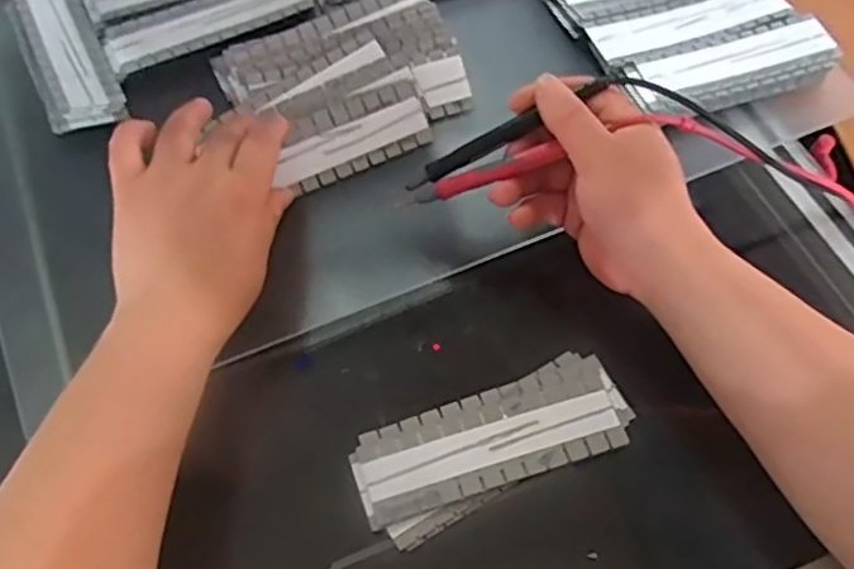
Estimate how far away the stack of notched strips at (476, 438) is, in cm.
34.3
